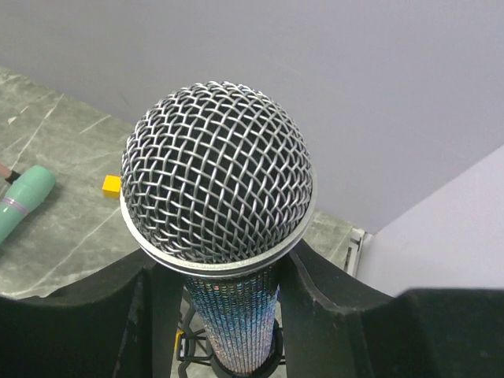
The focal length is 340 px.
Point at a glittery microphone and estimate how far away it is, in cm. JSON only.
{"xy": [216, 174], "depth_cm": 7.1}
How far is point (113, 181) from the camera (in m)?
0.518
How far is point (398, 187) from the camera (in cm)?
50.3
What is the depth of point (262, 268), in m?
0.084
